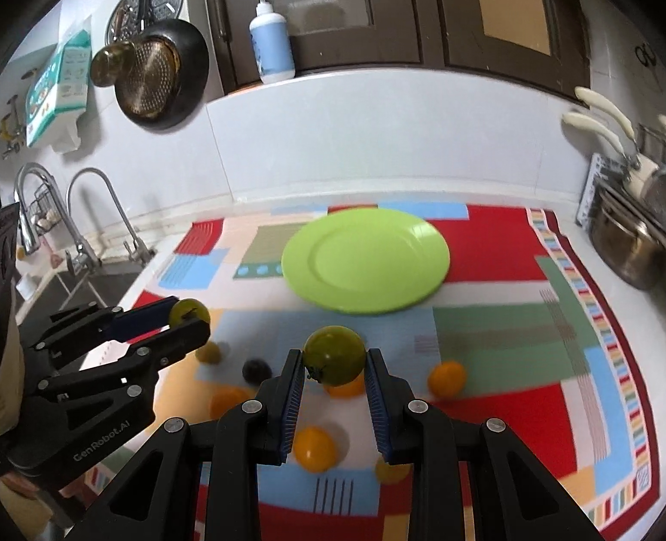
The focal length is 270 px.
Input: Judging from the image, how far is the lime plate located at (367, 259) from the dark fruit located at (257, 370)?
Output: about 19.6cm
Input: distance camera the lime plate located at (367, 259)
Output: about 34.2cm
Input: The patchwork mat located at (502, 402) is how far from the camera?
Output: about 17.6cm
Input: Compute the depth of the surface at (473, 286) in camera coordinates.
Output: about 28.8cm
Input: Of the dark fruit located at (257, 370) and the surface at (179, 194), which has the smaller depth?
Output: the dark fruit located at (257, 370)
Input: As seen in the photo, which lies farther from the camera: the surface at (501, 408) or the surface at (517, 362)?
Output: the surface at (517, 362)
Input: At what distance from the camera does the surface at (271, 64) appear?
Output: about 31.2cm
